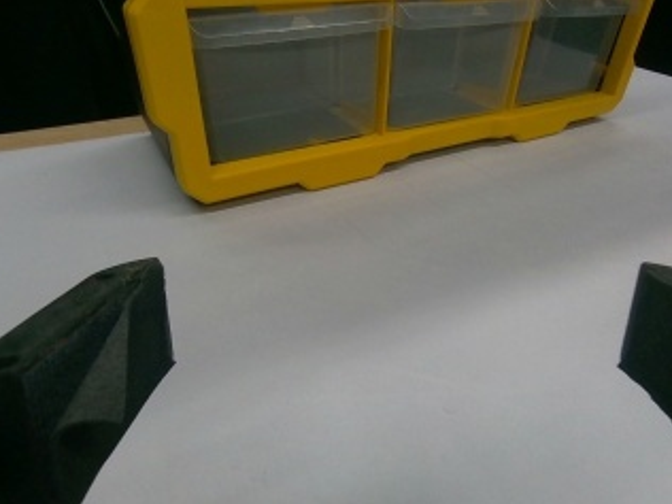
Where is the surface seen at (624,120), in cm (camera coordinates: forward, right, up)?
(42.9, 27.4, 12.5)

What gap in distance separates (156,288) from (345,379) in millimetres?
110

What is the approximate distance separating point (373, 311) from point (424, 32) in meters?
0.19

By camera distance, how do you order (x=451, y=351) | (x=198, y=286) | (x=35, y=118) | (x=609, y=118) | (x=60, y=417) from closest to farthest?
(x=60, y=417) < (x=451, y=351) < (x=198, y=286) < (x=609, y=118) < (x=35, y=118)

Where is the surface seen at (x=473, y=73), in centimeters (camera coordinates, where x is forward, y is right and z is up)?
(33.0, 9.9, 12.9)

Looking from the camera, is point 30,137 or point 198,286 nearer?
point 198,286

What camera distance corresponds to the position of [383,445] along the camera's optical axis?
0.16 metres

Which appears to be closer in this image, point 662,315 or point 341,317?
point 662,315

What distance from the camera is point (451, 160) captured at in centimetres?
34.9

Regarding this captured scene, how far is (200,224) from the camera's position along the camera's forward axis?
10.71 inches

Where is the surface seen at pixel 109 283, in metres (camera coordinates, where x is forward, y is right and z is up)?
(0.080, -0.039, -0.005)

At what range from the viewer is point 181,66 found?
0.23 m

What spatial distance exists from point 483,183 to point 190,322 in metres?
0.22

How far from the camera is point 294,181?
29.5 centimetres

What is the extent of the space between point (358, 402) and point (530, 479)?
0.206 feet

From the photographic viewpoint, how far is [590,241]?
0.26m

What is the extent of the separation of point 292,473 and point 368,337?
0.222ft

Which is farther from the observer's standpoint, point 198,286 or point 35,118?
point 35,118

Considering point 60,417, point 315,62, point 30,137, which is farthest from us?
point 30,137

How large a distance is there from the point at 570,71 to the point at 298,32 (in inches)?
10.15

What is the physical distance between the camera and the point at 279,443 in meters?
0.16

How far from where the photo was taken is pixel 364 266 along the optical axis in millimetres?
240

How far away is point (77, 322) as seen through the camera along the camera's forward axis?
0.07 metres
